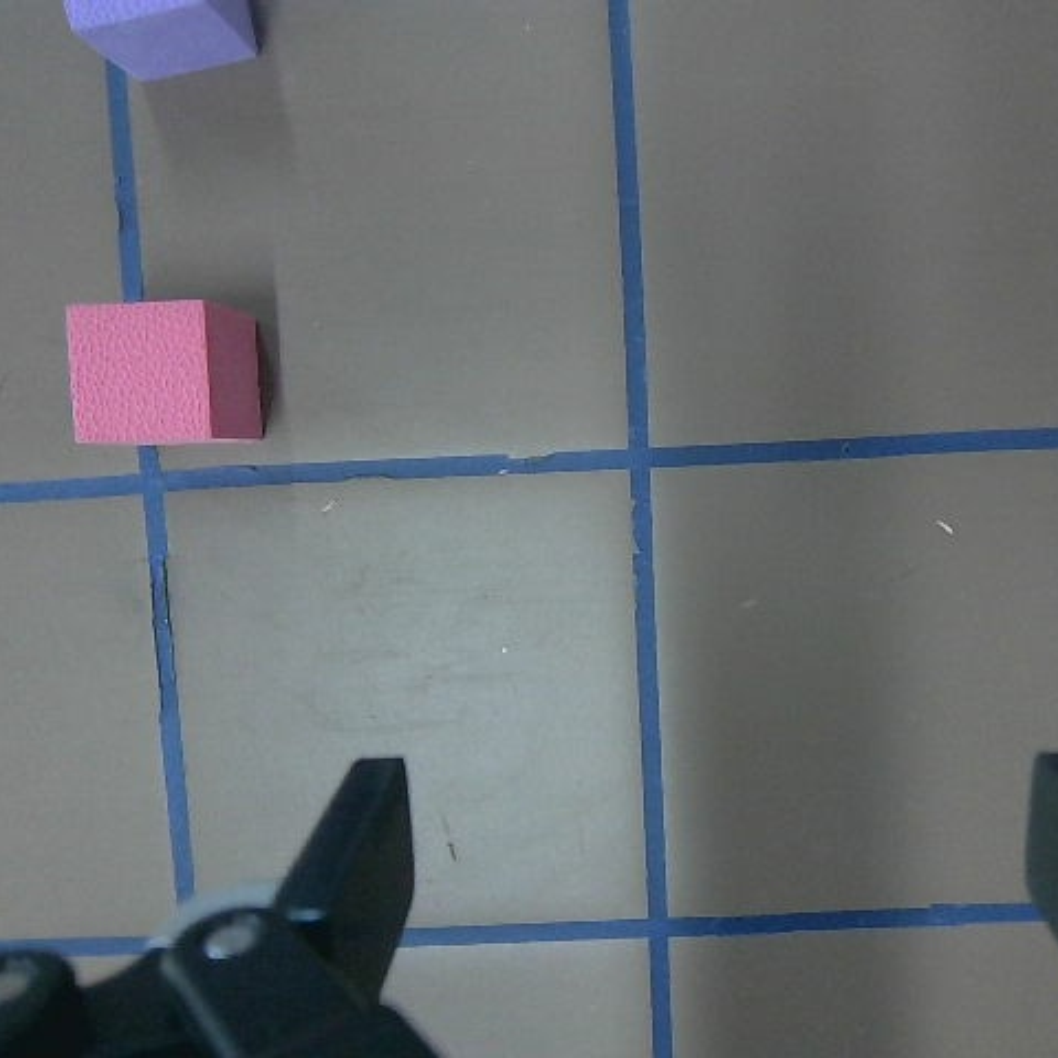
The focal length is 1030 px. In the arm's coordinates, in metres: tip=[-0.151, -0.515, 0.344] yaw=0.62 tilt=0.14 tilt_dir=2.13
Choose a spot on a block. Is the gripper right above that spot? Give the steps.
Block: at (164, 369)
Spot straight below the gripper: (679, 555)
Offset right in the picture ≈ -0.220 m
Offset up in the picture ≈ 0.088 m
Picture right, in the arm's axes = (cos(yaw), sin(yaw)) = (cos(0.62), sin(0.62)) = (0.814, 0.581)
Picture up, in the arm's axes = (-sin(yaw), cos(yaw)) = (-0.581, 0.814)
Move = offset right · picture right + offset up · picture up = -0.220 · (0.814, 0.581) + 0.088 · (-0.581, 0.814) = (-0.230, -0.056) m
Target = tip + move = (-0.151, -0.515) + (-0.230, -0.056) = (-0.381, -0.571) m
Length of the move = √((-0.230)² + (-0.056)²) = 0.237 m
Lined up (within 0.02 m)? 0.237 ≥ 0.02, so no
